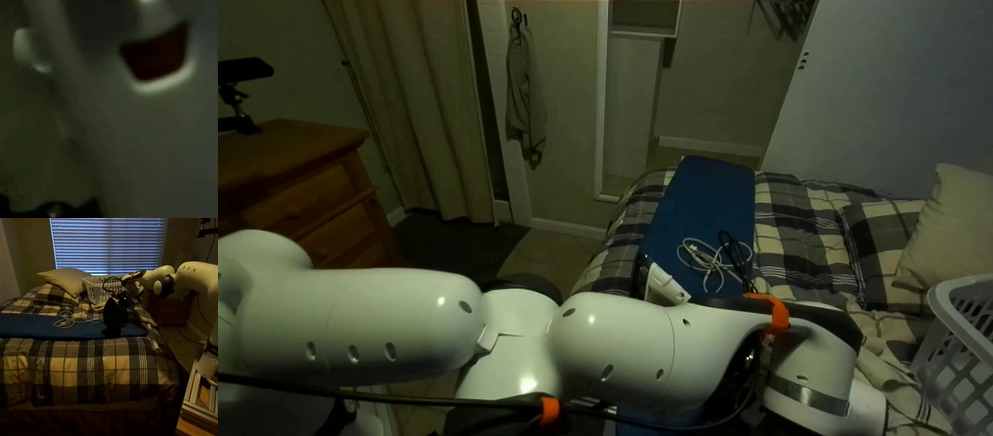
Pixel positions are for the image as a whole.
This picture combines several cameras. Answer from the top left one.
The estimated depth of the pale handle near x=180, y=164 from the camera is 0.094 metres.
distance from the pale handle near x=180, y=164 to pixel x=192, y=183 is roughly 0.005 metres
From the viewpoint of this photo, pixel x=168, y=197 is 0.096 metres away.
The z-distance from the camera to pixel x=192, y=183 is 0.095 metres.
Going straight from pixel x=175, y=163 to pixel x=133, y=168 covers 0.008 metres.
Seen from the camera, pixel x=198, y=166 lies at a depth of 0.095 metres.
